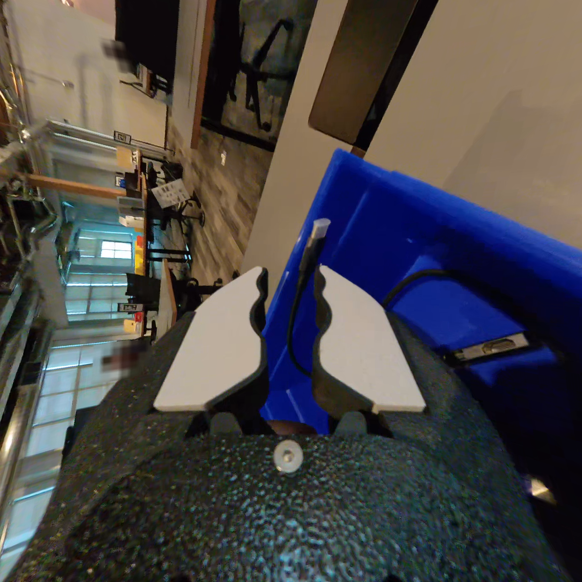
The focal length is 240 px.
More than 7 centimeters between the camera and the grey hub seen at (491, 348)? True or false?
True.
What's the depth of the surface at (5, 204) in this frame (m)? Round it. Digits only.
4.57
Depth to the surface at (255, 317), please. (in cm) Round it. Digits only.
9
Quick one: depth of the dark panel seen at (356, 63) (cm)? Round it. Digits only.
23
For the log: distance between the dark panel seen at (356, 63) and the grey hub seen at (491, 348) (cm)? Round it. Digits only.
27
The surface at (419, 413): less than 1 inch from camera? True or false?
False.
